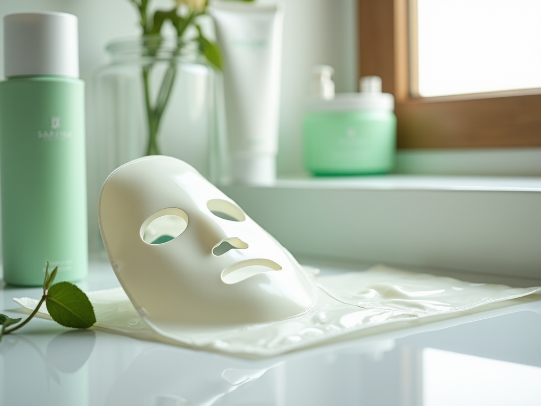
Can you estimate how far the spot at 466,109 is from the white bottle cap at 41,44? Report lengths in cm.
Approximately 45.8 cm
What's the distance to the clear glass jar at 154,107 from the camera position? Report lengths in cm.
Approximately 82.6 cm
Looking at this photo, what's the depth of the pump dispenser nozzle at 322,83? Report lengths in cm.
Approximately 95.8 cm
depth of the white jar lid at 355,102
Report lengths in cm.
Approximately 93.7 cm
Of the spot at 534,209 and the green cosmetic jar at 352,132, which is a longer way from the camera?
The green cosmetic jar at 352,132
